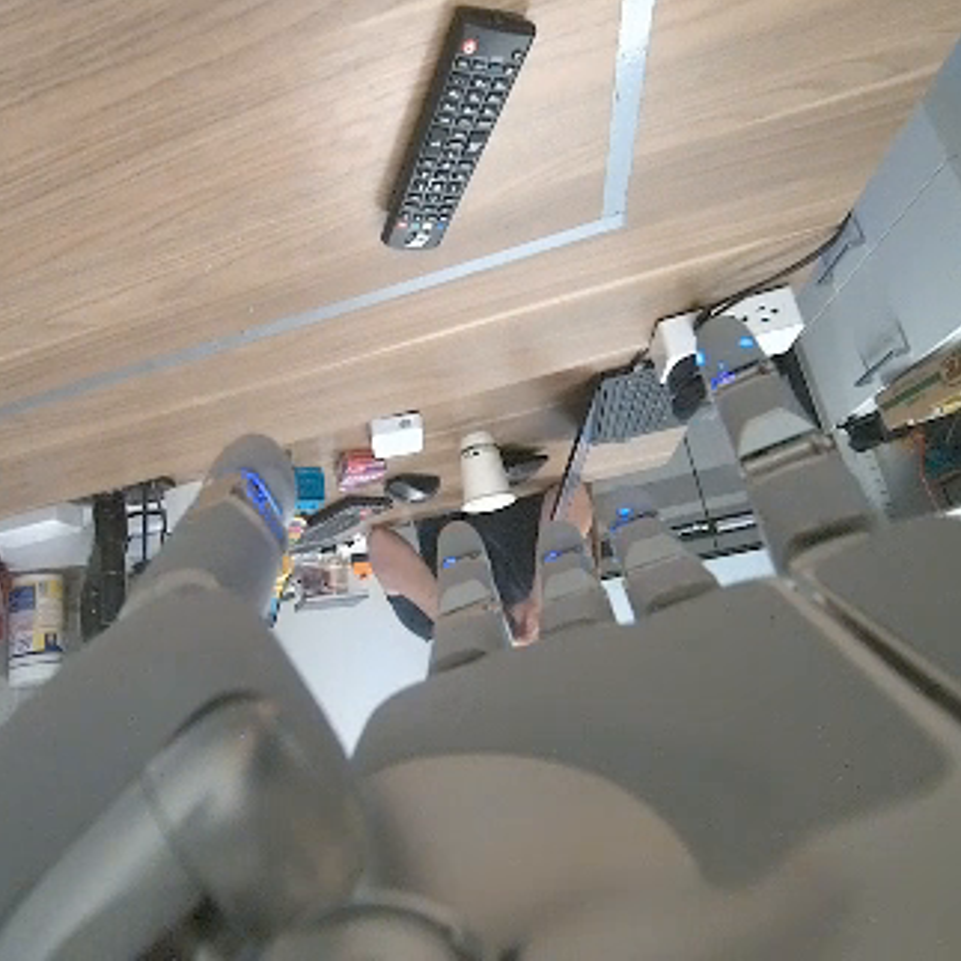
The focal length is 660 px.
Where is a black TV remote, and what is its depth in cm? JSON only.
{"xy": [492, 37], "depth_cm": 35.7}
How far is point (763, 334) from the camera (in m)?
0.71
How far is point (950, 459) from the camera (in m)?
2.01
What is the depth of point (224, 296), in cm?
55.8
